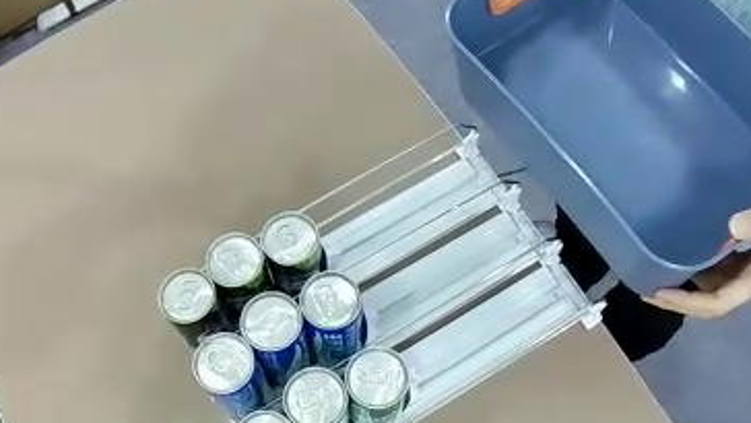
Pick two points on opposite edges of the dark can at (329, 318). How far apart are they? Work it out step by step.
True size: about 4.8 cm
Opposite edges: (306, 324), (362, 311)
Size in pixels = sqrt((362 - 306)^2 + (324 - 311)^2) = 57 px
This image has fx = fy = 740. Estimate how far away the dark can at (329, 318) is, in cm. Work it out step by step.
Depth = focal length * true size / size in pixels = 740 * 4.8 / 57 = 62.3 cm
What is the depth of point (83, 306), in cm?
78.1
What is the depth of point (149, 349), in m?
0.760
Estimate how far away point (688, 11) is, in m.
0.528
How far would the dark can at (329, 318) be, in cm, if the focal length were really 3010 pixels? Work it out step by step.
Depth = focal length * true size / size in pixels = 3010 * 4.8 / 57 = 253.5 cm
